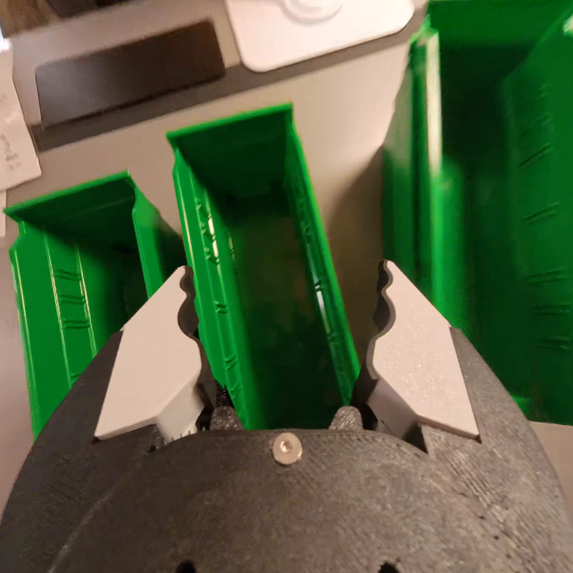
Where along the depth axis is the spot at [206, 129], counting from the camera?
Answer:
Estimated at 19.4 cm.
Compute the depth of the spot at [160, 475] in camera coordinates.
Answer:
Looks like 4.7 cm.
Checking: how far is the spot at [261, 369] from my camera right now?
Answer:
About 26.1 cm.
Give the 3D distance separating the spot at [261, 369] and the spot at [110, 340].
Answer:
Around 19.6 cm, point to point.
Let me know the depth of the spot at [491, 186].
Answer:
It's 22.7 cm away.
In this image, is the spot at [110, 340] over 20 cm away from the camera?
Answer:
nope
